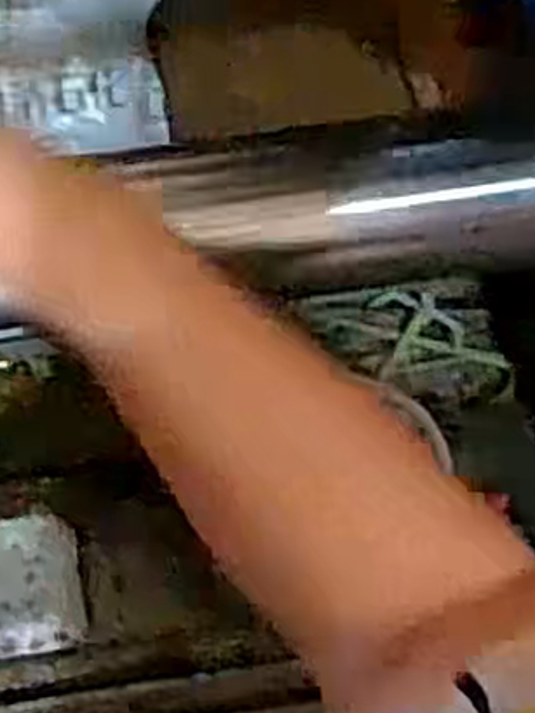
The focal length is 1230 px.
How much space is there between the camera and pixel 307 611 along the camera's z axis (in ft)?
1.354

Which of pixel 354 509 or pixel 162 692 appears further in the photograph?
pixel 162 692

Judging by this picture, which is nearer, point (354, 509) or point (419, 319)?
point (354, 509)

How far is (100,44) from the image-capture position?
1.064 meters

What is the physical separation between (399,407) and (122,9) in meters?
0.590

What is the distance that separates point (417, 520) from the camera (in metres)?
0.416

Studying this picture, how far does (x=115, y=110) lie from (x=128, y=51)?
51mm

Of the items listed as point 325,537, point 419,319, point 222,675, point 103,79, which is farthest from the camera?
point 103,79

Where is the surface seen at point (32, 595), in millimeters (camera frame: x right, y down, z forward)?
(-119, 121, 614)

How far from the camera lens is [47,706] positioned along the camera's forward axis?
61.0 cm

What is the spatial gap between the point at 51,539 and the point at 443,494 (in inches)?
10.38

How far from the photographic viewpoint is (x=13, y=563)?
24.23 inches

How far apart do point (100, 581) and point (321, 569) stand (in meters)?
0.241

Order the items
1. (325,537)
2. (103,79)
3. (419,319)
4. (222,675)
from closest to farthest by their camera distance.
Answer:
(325,537) → (222,675) → (419,319) → (103,79)

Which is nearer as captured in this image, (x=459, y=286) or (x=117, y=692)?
(x=117, y=692)

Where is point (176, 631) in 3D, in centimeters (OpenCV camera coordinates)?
(-4.6, 13.8, 61.3)

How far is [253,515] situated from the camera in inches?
15.40

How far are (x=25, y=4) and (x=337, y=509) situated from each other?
772 millimetres

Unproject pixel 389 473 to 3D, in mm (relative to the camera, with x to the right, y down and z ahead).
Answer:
(40, 39, 411)

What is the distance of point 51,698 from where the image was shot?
2.003ft

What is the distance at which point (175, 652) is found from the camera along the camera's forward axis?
2.012ft

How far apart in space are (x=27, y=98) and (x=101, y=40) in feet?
0.270

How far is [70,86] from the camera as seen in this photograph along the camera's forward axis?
3.517 ft
